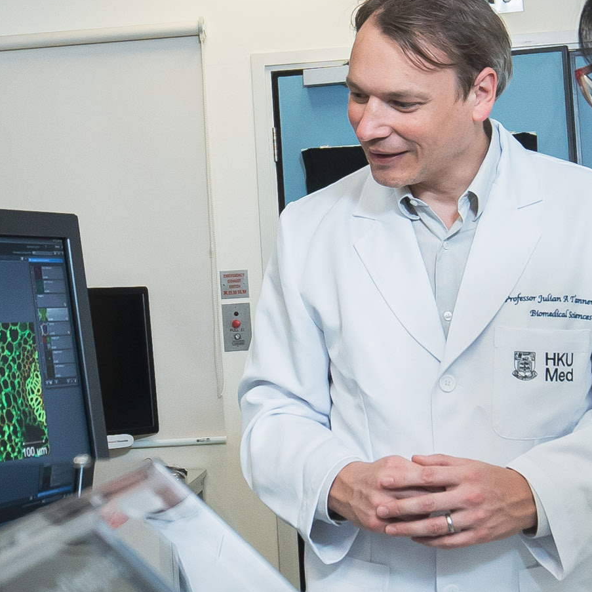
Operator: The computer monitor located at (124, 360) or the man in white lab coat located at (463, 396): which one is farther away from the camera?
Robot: The computer monitor
